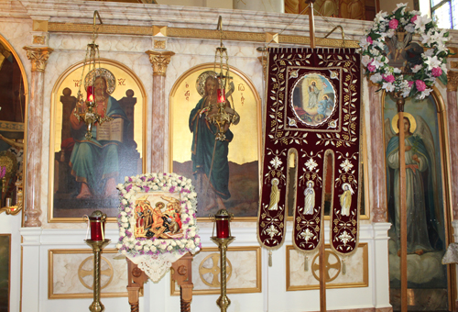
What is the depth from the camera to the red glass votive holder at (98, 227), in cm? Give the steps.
Edges: (97, 209), (97, 240)
Physical size across the view ≈ 37.8 cm
Size in pixels = 240 - 209 = 31 px
Focal length ≈ 390 px
Depth = focal length × physical size / size in pixels = 390 × 37.8 / 31 = 475.5 cm
